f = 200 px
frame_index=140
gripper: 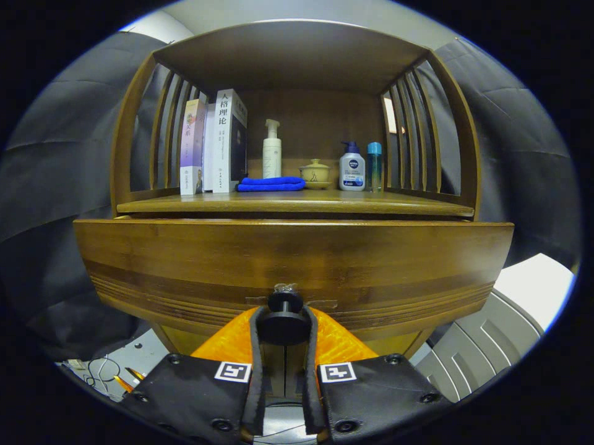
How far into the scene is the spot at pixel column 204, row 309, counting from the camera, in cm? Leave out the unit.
15.5
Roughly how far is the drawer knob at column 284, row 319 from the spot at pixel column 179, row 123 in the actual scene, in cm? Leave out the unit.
46.3
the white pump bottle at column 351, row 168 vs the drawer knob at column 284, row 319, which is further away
white pump bottle
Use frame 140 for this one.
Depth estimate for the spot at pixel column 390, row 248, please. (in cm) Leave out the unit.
14.3
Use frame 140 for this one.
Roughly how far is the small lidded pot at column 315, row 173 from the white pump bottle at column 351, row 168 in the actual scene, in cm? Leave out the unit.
8.8
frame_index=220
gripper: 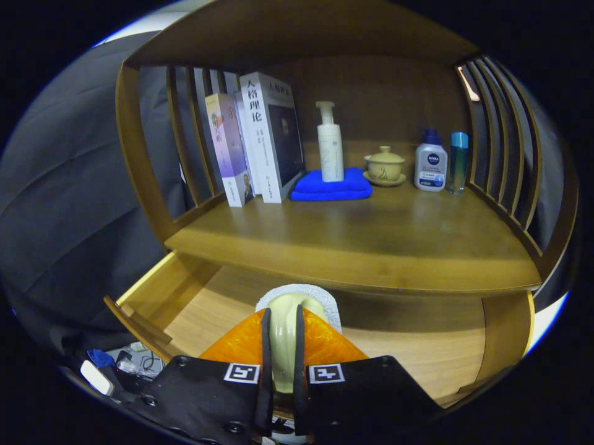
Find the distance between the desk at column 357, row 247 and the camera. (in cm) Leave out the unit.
20.6
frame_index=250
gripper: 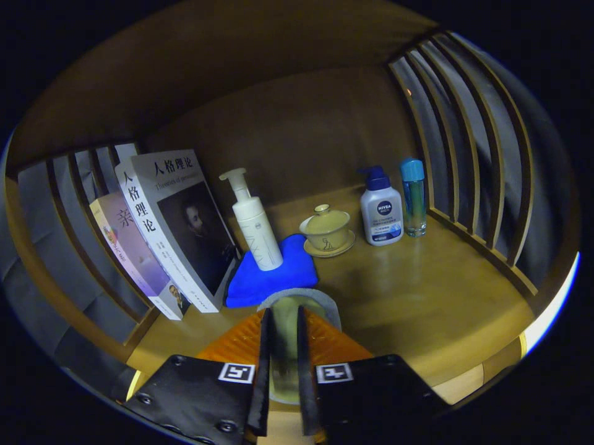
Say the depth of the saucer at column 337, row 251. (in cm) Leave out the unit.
29.9
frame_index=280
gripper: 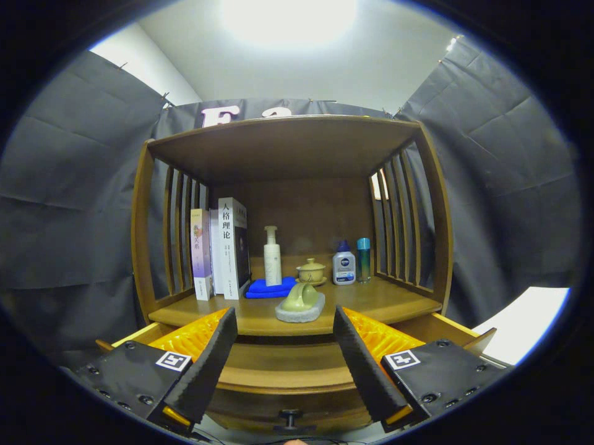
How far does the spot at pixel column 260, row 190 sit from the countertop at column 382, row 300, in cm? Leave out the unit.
50.0
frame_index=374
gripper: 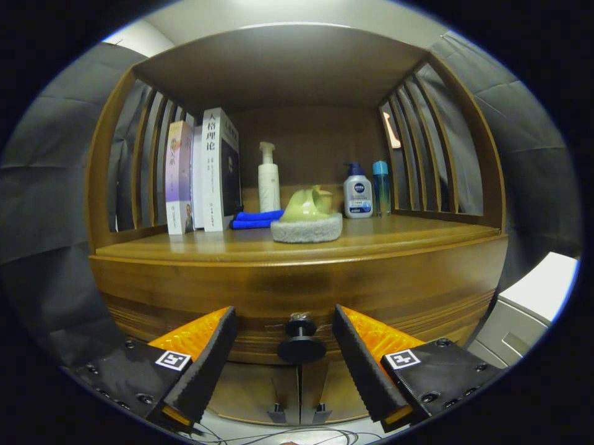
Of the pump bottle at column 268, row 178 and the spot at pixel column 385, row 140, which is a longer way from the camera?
spot at pixel column 385, row 140
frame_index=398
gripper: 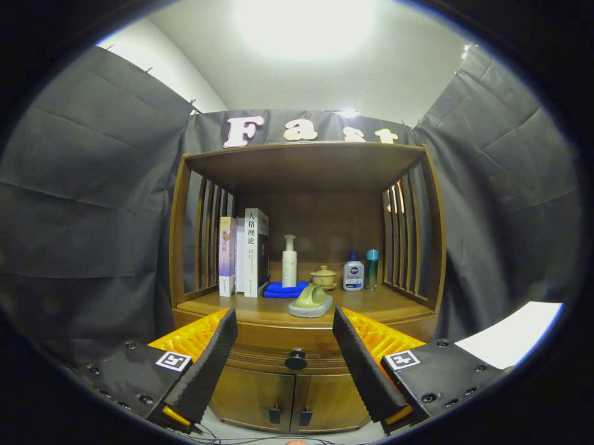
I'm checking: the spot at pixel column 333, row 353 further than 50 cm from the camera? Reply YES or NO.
NO
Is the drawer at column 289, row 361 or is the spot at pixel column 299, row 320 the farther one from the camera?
spot at pixel column 299, row 320
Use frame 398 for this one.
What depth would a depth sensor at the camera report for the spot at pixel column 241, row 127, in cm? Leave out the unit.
142.1
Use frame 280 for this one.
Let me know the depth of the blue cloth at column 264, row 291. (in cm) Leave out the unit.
43.0
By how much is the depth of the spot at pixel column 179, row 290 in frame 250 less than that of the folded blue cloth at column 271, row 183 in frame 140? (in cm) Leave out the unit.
12.9
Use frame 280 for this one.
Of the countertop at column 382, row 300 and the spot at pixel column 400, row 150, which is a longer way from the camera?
spot at pixel column 400, row 150
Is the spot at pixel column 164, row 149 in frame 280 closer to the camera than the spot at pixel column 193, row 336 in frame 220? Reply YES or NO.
NO
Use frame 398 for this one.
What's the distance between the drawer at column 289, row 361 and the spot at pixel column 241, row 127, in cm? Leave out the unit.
168.6
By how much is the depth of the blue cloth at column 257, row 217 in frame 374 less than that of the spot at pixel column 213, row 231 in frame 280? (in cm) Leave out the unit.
10.7
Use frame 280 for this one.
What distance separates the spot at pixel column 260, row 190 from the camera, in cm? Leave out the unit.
63.4
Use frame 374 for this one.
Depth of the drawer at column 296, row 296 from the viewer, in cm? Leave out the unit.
15.2
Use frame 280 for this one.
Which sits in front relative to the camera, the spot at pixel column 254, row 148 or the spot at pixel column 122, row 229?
spot at pixel column 254, row 148
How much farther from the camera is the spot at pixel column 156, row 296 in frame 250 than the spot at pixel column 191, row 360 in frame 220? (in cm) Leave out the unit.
15.7
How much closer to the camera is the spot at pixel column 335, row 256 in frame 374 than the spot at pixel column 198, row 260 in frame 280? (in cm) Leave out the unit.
23.6
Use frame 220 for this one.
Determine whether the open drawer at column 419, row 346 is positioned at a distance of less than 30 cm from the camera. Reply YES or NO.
YES
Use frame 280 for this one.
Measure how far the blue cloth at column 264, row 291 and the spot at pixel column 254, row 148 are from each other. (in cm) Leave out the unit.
36.3
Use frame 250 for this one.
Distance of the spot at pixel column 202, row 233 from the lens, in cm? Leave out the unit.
27.4
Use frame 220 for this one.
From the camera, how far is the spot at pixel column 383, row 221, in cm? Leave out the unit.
24.7
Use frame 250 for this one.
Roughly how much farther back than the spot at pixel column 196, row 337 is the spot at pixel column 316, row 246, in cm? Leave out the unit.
10.2
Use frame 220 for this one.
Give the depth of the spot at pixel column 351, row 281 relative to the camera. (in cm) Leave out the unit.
16.3
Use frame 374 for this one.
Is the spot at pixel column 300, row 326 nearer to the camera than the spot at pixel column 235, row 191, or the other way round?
spot at pixel column 300, row 326
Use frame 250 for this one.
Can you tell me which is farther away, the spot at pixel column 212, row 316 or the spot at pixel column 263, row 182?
spot at pixel column 263, row 182
